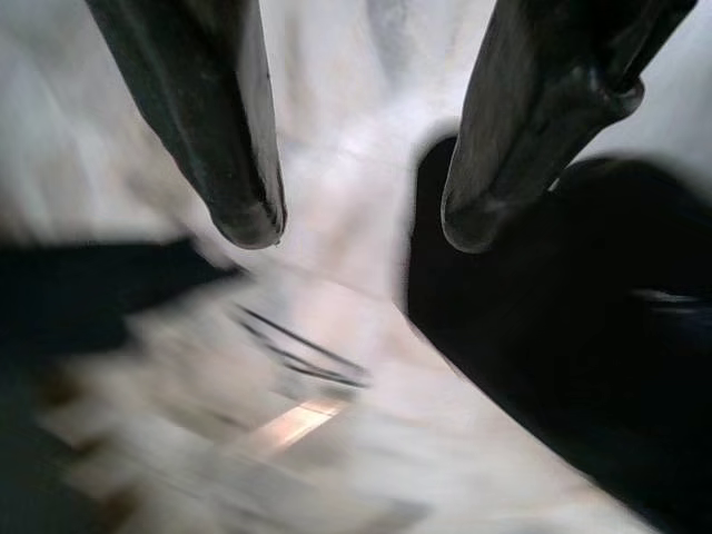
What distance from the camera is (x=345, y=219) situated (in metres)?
0.940

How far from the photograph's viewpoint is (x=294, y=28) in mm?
904

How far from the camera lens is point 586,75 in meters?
0.093

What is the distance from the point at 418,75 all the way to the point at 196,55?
826 millimetres

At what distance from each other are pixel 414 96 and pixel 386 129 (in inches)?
3.15

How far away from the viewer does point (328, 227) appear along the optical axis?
3.154 ft

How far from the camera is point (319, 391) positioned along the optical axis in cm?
107.2

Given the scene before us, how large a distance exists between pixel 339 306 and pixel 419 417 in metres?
0.294

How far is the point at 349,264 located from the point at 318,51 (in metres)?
0.433

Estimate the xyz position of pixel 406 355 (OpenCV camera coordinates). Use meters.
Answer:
(0.104, 0.170, 0.939)

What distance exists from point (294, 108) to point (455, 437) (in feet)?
2.525

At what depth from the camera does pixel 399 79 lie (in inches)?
33.10

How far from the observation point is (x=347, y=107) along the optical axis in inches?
35.26

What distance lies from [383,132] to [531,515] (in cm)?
83.2

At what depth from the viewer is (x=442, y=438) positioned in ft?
3.120

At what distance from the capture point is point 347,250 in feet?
3.120

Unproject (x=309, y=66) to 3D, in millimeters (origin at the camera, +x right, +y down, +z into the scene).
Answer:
(-95, -422, 909)

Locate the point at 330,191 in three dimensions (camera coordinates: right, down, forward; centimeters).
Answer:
(-5.4, -17.3, 94.3)
